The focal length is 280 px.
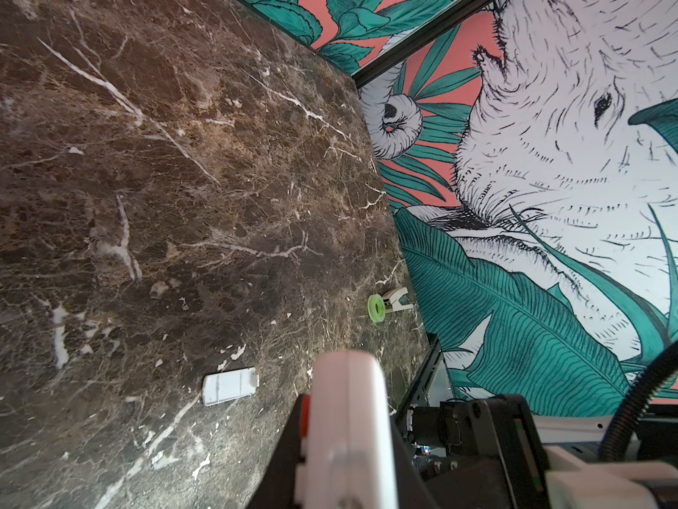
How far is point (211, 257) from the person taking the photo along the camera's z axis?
12.08 inches

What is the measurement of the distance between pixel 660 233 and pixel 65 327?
2.989ft

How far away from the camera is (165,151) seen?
29.0cm

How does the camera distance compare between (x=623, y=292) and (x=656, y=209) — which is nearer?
(x=656, y=209)

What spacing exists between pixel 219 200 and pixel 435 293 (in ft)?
2.18

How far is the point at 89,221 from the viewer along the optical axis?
0.23 meters

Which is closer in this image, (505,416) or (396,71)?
(505,416)

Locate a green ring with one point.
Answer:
(379, 306)

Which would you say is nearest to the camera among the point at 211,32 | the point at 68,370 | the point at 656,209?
the point at 68,370

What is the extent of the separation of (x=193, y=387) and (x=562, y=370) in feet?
2.66

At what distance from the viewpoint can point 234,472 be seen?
0.28 meters

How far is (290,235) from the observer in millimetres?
419

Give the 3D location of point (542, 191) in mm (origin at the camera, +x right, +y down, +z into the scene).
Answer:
(469, -138, 653)

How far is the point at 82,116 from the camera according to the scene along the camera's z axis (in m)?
0.24

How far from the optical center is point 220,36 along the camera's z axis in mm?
386

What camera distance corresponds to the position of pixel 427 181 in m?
0.78

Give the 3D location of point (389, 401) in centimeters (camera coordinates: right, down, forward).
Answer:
(9.5, 25.7, 54.7)

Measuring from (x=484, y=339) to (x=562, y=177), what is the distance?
1.358ft
